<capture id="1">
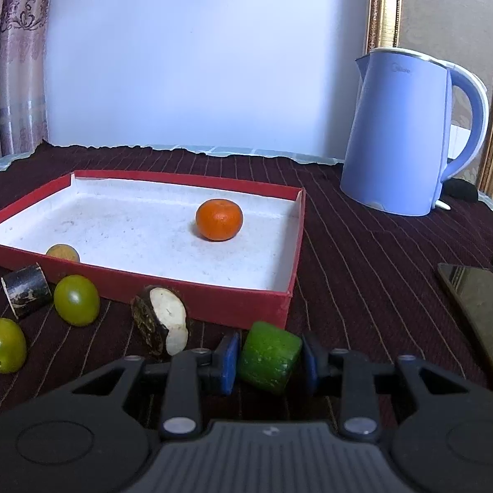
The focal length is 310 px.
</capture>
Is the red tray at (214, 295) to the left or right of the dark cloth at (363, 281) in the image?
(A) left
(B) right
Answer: (A)
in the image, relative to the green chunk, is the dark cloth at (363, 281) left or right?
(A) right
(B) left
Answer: (A)
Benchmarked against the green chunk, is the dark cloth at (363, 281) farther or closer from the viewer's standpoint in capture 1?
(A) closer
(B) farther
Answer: (B)
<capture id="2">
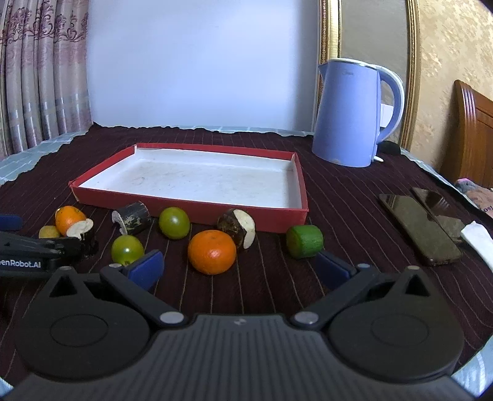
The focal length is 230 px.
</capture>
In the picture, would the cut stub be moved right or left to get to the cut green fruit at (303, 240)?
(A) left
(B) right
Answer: (B)
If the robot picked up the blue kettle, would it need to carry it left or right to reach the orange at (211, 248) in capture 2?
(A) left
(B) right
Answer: (A)
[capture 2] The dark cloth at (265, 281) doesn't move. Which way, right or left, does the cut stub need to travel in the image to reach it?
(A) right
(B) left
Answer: (A)
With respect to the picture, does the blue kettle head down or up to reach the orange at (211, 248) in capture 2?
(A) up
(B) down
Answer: (B)
